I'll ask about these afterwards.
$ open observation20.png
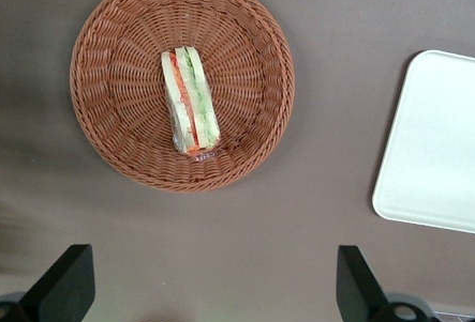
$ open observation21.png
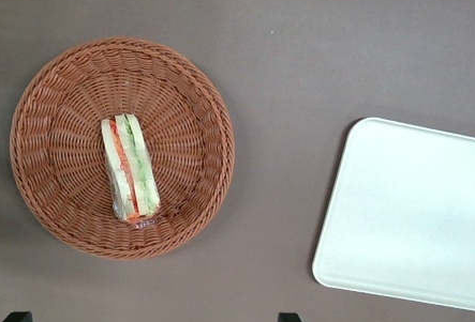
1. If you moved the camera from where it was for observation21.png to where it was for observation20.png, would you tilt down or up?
down
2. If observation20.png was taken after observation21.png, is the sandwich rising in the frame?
yes
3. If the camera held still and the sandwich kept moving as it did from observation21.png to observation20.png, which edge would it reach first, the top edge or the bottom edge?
the top edge
